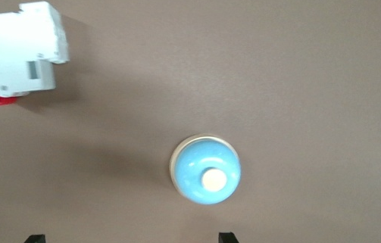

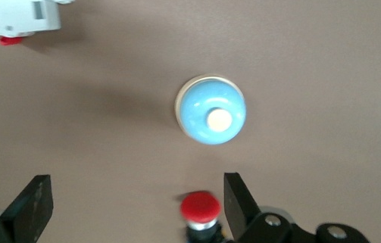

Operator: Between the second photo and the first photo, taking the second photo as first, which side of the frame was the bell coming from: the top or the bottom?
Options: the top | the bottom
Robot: the top
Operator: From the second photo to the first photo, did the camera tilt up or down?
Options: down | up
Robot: up
